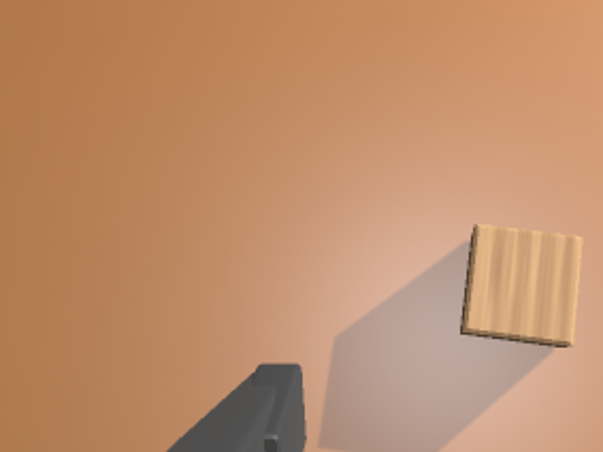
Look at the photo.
Question: What's the camera-distance offset of the surface at (113, 218) beyond the cube located at (523, 286) (m)?
Answer: 0.045

Question: What's the camera's distance to the surface at (401, 171) (m)?
Answer: 0.229

Question: Please verify whether the lens is less than 0.4m from the surface at (250, 92). Yes or no?
Answer: yes

Question: At what distance from the camera does the surface at (580, 325) appear (m)?
Answer: 0.216

Question: How far does the surface at (527, 220) sit from the cube located at (523, 286) (m)?
Answer: 0.033

Question: how far apart the surface at (401, 171) and the surface at (580, 325)
[m]
Answer: 0.063

Question: I want to know how far the surface at (527, 220) is from the camera. [m]
Answer: 0.222

